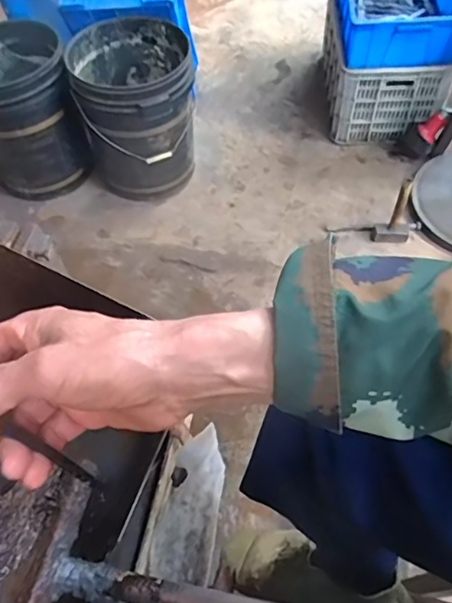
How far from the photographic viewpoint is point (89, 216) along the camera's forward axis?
5.977 ft

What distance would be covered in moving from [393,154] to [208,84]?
2.741 feet

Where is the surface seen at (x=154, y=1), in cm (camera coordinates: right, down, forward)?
(-21.8, -91.5, 165.4)

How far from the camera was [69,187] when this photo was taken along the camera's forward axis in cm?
185.7

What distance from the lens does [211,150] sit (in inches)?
78.50

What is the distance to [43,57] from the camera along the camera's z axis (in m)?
1.779

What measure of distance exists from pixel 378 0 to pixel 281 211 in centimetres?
87.8

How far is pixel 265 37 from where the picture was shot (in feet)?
8.144

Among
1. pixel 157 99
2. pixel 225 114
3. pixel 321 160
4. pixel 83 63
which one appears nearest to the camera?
pixel 157 99

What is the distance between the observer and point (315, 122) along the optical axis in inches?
82.86

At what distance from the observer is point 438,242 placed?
5.415 feet

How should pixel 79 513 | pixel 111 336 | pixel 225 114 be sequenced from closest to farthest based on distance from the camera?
1. pixel 111 336
2. pixel 79 513
3. pixel 225 114

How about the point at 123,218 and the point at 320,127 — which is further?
the point at 320,127

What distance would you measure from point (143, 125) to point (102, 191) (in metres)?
0.394

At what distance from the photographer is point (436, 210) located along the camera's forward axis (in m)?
1.680

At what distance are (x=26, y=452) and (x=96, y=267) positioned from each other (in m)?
1.402

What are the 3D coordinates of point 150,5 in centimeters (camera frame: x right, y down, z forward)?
(-23.2, -90.0, 165.1)

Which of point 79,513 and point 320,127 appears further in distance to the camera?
point 320,127

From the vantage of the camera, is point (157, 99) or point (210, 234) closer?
point (157, 99)

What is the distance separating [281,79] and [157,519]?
2.130m

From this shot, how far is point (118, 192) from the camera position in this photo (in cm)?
185.0

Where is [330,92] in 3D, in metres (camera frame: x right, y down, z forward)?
(0.385, -0.766, 2.002)

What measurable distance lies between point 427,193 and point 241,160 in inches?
25.96
